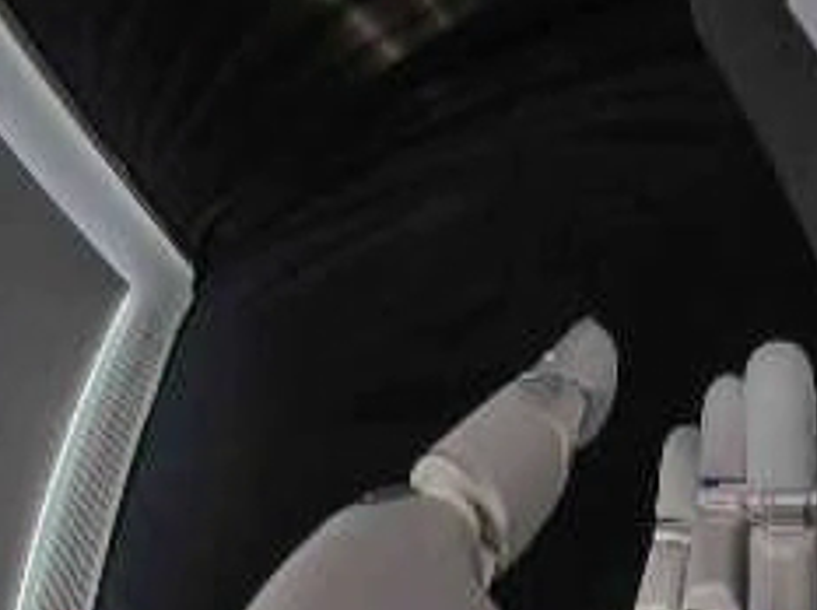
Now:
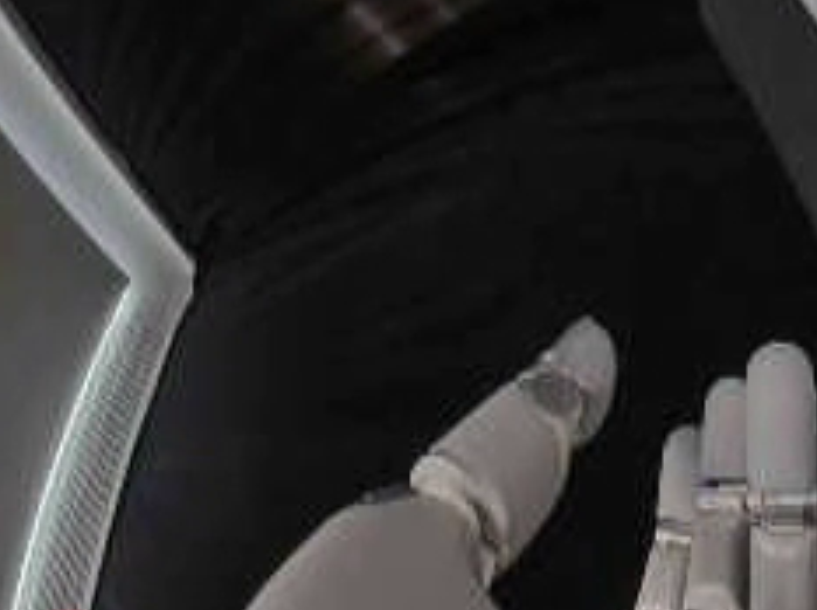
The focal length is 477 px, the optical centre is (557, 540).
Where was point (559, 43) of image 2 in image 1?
[555, 49]
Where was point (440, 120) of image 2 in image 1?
[438, 126]
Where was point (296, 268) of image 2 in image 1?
[296, 272]
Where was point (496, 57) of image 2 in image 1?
[493, 63]
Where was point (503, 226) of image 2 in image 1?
[501, 229]
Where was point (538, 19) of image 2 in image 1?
[534, 25]
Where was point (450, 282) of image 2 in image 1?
[449, 285]
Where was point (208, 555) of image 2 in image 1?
[210, 556]
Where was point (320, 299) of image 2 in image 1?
[321, 303]
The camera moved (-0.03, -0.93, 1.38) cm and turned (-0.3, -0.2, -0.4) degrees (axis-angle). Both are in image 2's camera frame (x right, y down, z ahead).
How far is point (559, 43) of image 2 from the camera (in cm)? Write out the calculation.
Same point in image 1: (555, 49)
Lens distortion: small
With the camera's turn undone = (555, 49) rotated by (0.3, 0.2, 0.4) degrees = (560, 44)
Disparity in x = 560 − 559 = 1 px, too small to triangulate
Estimated depth ≈ 106.1 cm
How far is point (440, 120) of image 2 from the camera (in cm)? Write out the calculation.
Same point in image 1: (438, 126)
Lens distortion: too large to triangulate
Estimated depth ≈ 111.9 cm
